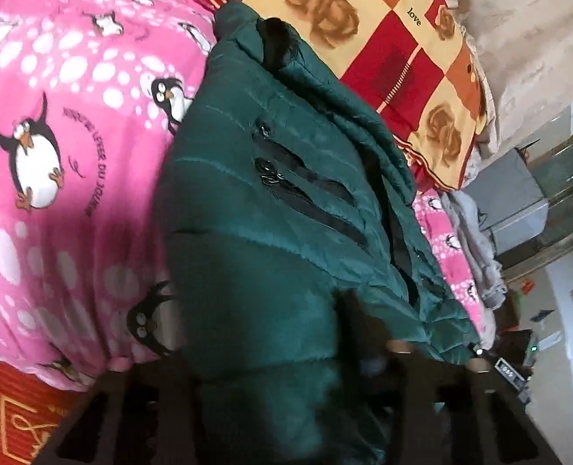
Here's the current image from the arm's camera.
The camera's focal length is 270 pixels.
Depth of the spot at (226, 123) from the viewer? Use a full sentence. Along the camera's viewing axis, the spot at (226, 123) is 5.7 inches out.
Estimate the distance between the camera and the spot at (81, 286). Use a full sentence. The camera's distance to the spot at (81, 286) comes out to 3.9 inches.
So how far is the spot at (258, 58) from the spot at (226, 123)? Use a full sentence. The spot at (258, 58) and the spot at (226, 123) are 5.8 inches apart.
What's the camera-distance offset of the spot at (369, 96) beyond the spot at (203, 103)? Use a full sentence. The difference in camera distance, the spot at (369, 96) minus the spot at (203, 103), is 16.3 inches.
Need the closer of the spot at (98, 82) and the spot at (269, 451) to the camera. Use a full sentence. Comparing how far the spot at (98, 82) and the spot at (269, 451) are from the camera, the nearer is the spot at (269, 451).
